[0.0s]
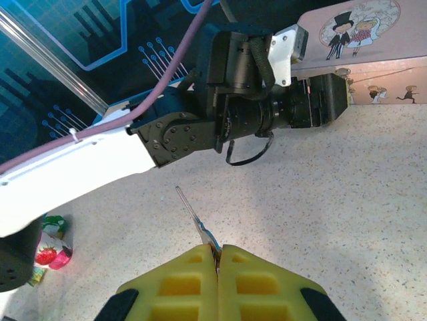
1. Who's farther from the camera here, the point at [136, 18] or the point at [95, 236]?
The point at [136, 18] is deeper.
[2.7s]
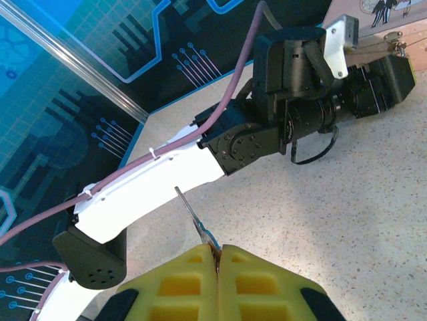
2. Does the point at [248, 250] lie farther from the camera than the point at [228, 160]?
Yes
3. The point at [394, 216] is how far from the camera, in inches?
Somewhere near 12.2 inches.
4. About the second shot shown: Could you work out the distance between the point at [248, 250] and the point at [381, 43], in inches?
approx 14.1 inches
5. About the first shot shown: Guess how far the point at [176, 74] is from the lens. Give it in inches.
That's 33.8 inches.
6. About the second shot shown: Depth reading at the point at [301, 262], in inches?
It's about 13.9 inches away.
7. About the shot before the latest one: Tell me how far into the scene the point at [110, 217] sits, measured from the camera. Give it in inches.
The depth is 24.0 inches.
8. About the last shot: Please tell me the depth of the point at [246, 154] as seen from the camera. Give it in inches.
Somewhere near 11.6 inches.
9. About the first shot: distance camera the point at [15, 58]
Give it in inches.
32.2 inches from the camera.
